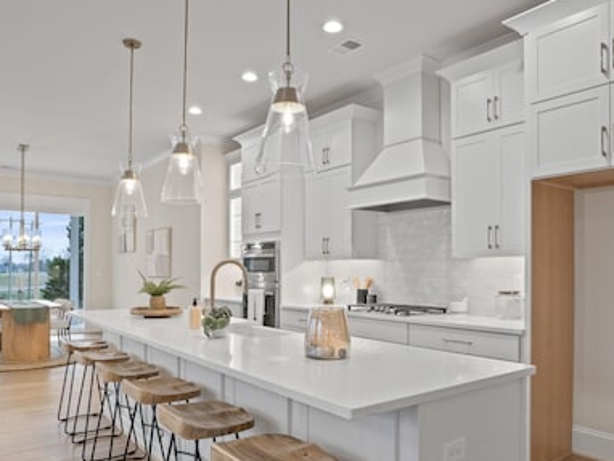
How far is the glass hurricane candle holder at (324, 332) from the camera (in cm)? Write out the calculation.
Edges: (327, 305), (327, 360)
True size ≈ 23.1 cm
Apparent size = 360 - 305 = 55 px
Focal length ≈ 530 px
Distance from the camera = focal length * true size / apparent size = 530 * 23.1 / 55 = 222.6 cm
